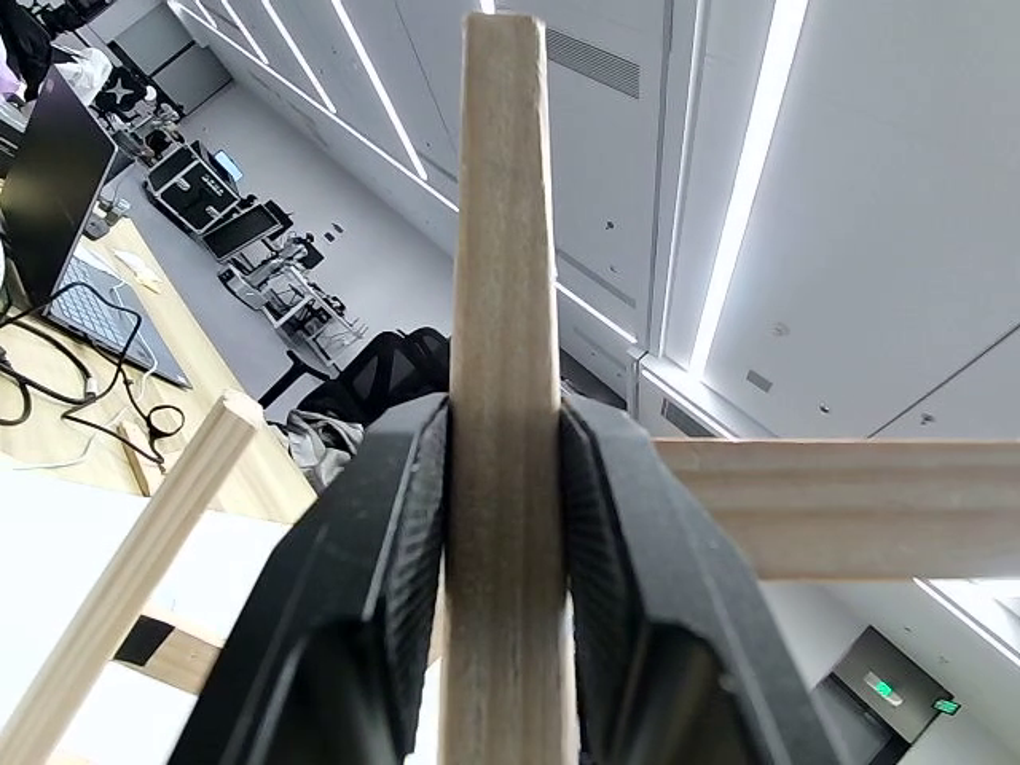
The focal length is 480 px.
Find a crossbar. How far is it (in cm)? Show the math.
Location: (831, 501)
Edge pixels: (836, 581), (838, 440)
Apparent size = √((838 - 836)² + (581 - 440)²) = 141 px
Actual size ≈ 3.3 cm
Distance = focal length · actual size / apparent size = 480 · 3.3 / 141 = 11.2 cm
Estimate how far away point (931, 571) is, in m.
0.111
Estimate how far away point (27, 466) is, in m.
0.430
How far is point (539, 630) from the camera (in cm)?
8.1
